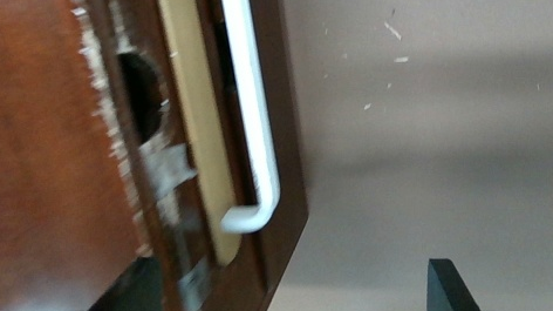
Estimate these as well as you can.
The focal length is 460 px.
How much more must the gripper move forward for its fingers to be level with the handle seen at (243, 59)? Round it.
About 4 centimetres
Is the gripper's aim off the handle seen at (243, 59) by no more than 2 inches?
No
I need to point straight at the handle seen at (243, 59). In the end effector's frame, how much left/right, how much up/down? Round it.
Left 2 centimetres, up 8 centimetres
